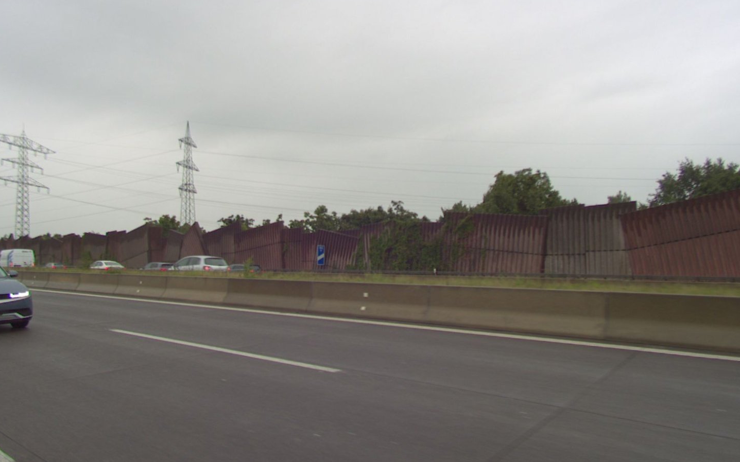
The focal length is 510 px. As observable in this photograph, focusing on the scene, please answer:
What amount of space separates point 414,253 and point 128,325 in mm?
26750

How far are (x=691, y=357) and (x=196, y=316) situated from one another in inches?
396

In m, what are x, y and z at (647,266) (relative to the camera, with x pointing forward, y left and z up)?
(28.06, -14.30, -1.84)

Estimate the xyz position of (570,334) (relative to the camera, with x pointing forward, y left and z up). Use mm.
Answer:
(9321, -3499, -1778)

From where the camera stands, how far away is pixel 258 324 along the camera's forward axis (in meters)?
10.9

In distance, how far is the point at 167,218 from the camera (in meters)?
66.2

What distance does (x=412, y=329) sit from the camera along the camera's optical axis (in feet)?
33.6

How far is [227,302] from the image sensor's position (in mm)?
15129

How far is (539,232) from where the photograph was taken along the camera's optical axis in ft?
102

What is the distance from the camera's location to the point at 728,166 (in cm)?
6898

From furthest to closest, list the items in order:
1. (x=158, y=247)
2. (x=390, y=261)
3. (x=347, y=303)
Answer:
(x=158, y=247)
(x=390, y=261)
(x=347, y=303)

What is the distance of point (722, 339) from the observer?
8.20 meters

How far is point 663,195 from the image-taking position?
76.9 meters

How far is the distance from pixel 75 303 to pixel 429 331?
1225cm

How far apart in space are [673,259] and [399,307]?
2151 centimetres

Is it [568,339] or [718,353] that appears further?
[568,339]

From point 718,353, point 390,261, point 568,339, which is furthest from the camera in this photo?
point 390,261

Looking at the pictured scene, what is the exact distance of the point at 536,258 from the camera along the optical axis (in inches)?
1231

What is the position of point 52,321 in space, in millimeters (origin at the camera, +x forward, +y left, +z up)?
(11495, 7526, -2084)

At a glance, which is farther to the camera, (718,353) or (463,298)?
(463,298)

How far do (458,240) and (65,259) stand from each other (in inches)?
2423

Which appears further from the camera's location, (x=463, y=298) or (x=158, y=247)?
(x=158, y=247)

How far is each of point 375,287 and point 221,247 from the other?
40010mm
